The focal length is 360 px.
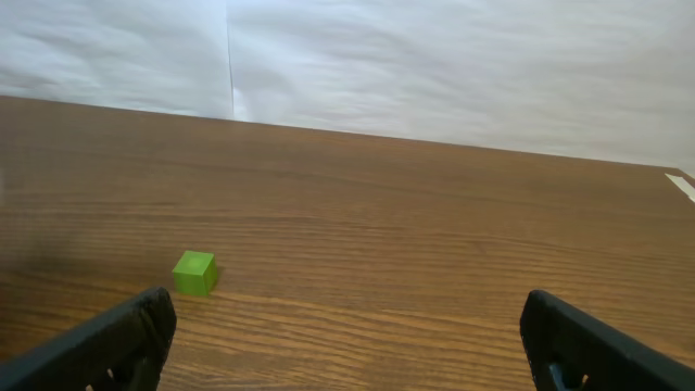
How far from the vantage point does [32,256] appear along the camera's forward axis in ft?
1.06

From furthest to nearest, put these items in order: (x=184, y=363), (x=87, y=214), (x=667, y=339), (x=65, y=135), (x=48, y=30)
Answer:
(x=48, y=30) → (x=65, y=135) → (x=87, y=214) → (x=667, y=339) → (x=184, y=363)

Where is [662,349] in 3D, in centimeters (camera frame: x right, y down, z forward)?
(26.8, 12.7, 30.0)

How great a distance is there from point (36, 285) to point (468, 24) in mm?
592

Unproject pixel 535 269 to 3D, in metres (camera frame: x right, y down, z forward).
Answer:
(0.197, 0.074, 0.370)

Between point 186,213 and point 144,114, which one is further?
point 144,114

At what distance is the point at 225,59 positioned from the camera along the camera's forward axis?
1.882 ft

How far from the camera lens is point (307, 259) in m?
0.35

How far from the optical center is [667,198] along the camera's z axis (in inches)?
20.77

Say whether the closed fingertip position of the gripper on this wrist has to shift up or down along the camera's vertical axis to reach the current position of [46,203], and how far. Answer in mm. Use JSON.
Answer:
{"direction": "up", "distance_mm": 24}

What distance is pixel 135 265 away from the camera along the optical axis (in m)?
0.33

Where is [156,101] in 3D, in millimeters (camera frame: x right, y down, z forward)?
(-338, -174, 623)

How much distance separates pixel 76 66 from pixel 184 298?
1.769 feet

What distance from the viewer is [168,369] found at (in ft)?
0.81

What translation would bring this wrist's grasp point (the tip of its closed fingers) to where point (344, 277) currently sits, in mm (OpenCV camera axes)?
(-3, 45, 239)

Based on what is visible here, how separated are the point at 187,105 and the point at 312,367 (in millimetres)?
531

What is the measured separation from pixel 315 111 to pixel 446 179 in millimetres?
253

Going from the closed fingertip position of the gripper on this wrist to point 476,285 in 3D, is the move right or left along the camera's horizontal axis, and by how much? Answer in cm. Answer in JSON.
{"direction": "right", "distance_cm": 12.4}

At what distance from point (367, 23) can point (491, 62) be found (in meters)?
0.20

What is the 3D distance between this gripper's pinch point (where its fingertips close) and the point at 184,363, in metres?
0.21

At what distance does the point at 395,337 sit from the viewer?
0.29 metres

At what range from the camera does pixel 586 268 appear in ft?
1.24

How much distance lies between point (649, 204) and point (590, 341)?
0.58 meters

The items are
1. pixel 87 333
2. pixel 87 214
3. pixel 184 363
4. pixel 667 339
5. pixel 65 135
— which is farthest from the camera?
pixel 65 135

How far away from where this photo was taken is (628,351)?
64mm

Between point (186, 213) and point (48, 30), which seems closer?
point (186, 213)

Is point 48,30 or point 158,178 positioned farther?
point 48,30
